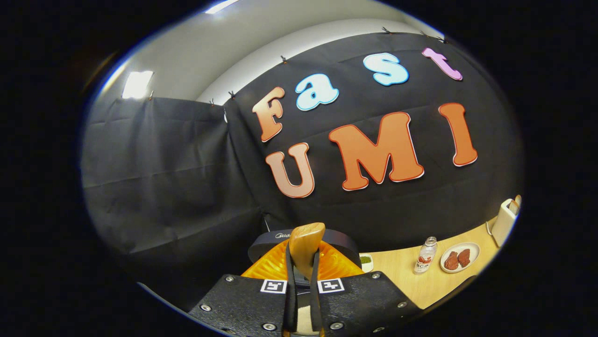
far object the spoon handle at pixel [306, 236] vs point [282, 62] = point [282, 62]
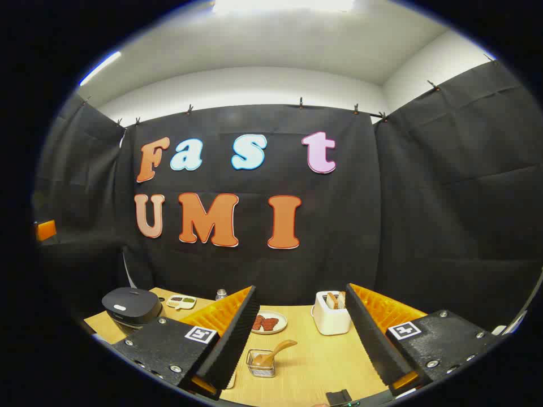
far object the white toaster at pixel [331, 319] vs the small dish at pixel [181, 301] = small dish
